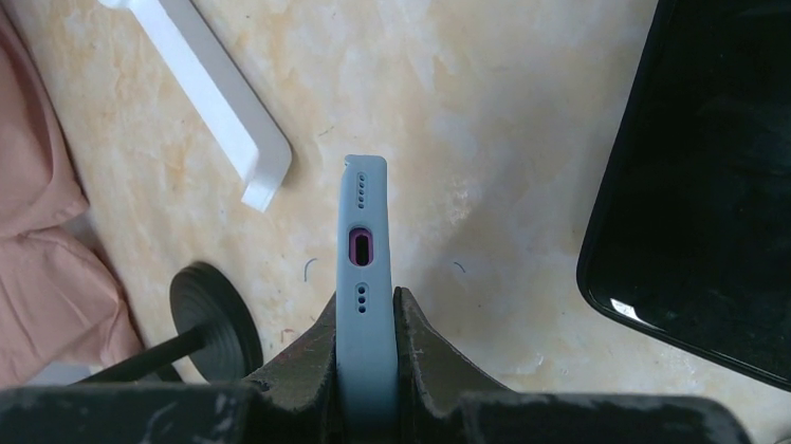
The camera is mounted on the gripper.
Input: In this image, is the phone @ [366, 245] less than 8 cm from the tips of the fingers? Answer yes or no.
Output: Yes
